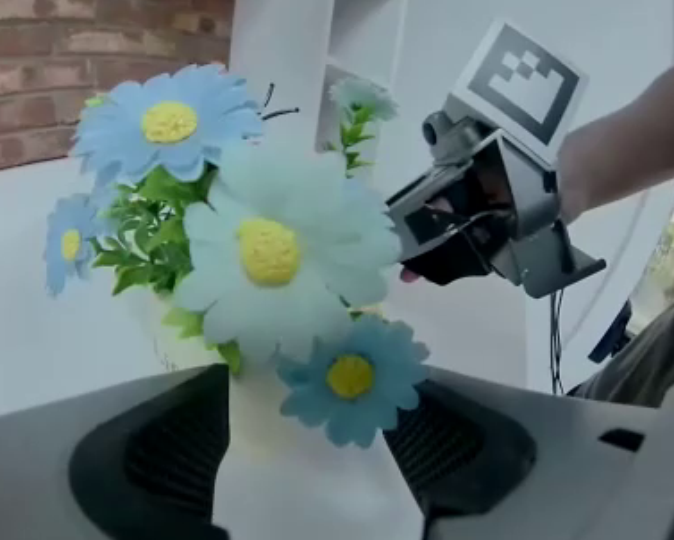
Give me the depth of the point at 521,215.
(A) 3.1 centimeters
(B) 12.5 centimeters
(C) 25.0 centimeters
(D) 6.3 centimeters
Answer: B
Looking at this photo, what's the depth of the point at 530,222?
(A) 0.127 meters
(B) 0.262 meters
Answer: A
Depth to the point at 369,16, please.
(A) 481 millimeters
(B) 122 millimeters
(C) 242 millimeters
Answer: A
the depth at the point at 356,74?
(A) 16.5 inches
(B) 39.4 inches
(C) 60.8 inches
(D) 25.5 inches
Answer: A
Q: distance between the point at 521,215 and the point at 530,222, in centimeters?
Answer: 0.8 centimeters
